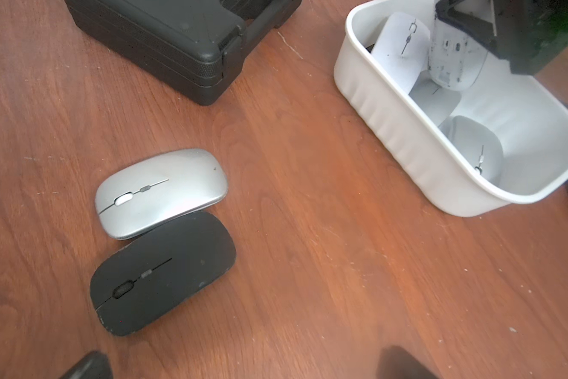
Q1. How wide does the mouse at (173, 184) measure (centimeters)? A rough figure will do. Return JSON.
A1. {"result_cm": 6}

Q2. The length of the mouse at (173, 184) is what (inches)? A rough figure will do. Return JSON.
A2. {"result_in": 4}

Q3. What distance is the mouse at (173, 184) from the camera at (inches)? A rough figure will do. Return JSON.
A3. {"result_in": 9}

